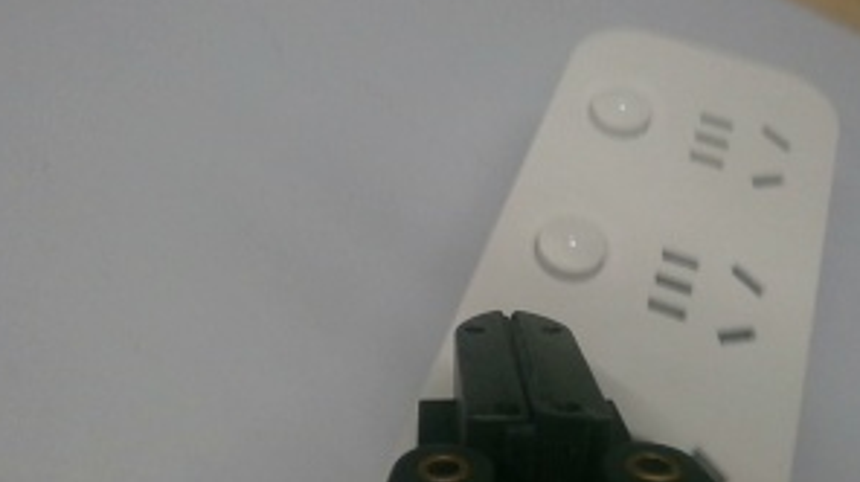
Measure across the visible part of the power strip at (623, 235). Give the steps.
Physical span ≈ 6.6 cm
Edge pixels: (516, 187), (812, 321)
Apparent span = √((812 − 516)² + (321 − 187)²) = 325 px
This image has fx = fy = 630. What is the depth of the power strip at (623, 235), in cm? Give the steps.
Distance from the camera = focal length × physical span ÷ apparent span = 630 × 6.6 ÷ 325 = 12.8 cm
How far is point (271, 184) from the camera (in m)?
0.171
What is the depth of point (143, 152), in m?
0.175
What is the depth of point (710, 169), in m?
0.141
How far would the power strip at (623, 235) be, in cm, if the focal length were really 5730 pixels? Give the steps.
Distance from the camera = focal length × physical span ÷ apparent span = 5730 × 6.6 ÷ 325 = 116.4 cm
